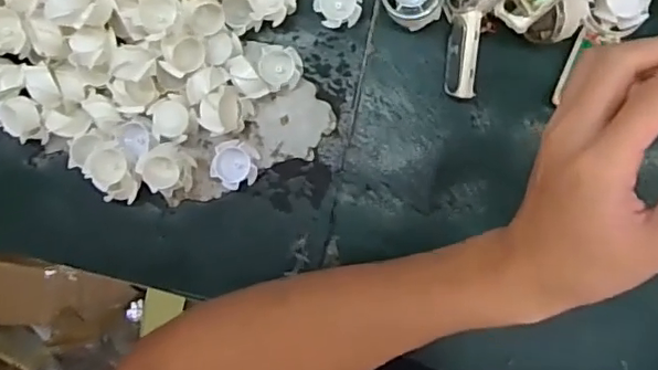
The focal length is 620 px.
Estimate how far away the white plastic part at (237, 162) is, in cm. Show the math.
Edge pixels: (233, 139), (233, 190)
Physical size ≈ 3.6 cm
Apparent size = 190 - 139 = 51 px
Distance = focal length × physical size / apparent size = 620 × 3.6 / 51 = 43.8 cm
